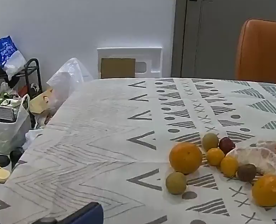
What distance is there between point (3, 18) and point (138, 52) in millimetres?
1107

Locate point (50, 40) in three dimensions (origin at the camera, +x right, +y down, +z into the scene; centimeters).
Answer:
(-65.7, -53.1, 183.1)

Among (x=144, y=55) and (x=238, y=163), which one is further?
(x=144, y=55)

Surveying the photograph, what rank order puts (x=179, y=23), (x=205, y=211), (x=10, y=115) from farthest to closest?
(x=179, y=23) > (x=10, y=115) > (x=205, y=211)

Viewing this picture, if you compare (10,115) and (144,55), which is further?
(144,55)

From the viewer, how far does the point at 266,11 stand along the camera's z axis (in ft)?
5.359

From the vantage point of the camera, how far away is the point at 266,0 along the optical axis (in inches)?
63.02

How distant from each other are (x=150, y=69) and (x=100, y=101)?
135.1cm

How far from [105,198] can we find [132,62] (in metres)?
1.588

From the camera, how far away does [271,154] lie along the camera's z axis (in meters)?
0.336

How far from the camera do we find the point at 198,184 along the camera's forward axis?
31.5cm

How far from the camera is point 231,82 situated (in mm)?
644

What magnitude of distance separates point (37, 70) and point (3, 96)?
333 mm

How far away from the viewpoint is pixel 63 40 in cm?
183.0

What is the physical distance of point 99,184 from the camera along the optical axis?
0.320m

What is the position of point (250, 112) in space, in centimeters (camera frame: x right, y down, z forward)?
(21.5, -0.1, 48.0)

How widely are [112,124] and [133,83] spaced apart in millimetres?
209

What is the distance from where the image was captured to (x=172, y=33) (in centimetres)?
177.0

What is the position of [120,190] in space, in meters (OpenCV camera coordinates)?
(-0.022, 0.093, 0.309)

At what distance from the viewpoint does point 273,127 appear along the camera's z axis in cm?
42.9

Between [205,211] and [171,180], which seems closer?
[205,211]

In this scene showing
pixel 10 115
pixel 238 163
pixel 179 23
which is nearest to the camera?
pixel 238 163

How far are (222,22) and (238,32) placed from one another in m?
0.135
